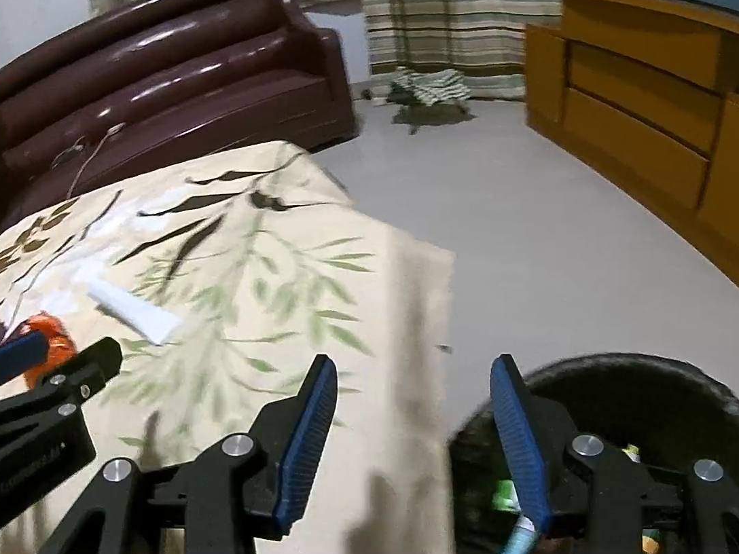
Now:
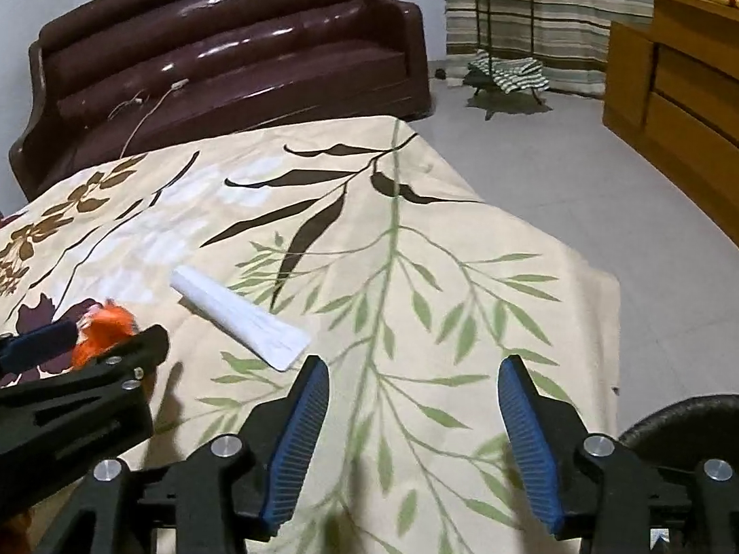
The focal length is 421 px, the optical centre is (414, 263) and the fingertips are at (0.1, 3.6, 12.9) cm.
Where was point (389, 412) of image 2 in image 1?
[226, 367]
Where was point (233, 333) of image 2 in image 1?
[129, 323]
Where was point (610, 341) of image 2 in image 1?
[438, 306]
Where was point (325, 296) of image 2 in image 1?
[195, 289]
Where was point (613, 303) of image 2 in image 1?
[443, 273]
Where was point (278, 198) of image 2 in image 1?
[177, 221]
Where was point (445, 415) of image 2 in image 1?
[264, 363]
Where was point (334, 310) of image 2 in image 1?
[199, 298]
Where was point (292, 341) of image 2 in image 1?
[167, 323]
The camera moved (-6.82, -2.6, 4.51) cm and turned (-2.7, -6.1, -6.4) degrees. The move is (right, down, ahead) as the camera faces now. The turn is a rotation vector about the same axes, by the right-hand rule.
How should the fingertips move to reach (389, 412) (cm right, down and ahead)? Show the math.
Match in image 1: (226, 367)
Lens distortion: too large to triangulate
Estimated depth ≈ 15.7 cm
Right of the camera ≈ -1.0 cm
Down from the camera ≈ 5.8 cm
Offset = (right, down, depth) − fingertips = (-1.0, 5.8, 15.7) − (0.1, 3.6, 12.9) = (-1.1, 2.2, 2.8) cm
Between the fingers? no
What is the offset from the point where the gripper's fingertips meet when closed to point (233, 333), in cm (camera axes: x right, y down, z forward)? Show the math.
Match in image 1: (129, 323)
Lens distortion: significant, but it mostly cancels in the depth
Without the rotation = (129, 323) rotated by (2.7, 6.1, 6.4) degrees = (188, 272)
Shift in y = 272 − 333 = -61 px
Pixels from centre = 272 − 263 = 9 px
Depth = (focal length × move down − pixels from centre × move ahead) / shift = (421 × (-2.6) − 9 × 4.51) / (-61) = (-1094.6 − 40.59) / (-61) = -1135.19 / (-61) = 18.6 cm
Right of the camera ≈ -8.6 cm
Down from the camera ≈ 3.3 cm
Offset = (right, down, depth) − fingertips = (-8.6, 3.3, 18.6) − (0.1, 3.6, 12.9) = (-8.7, -0.3, 5.7) cm
Between the fingers? no
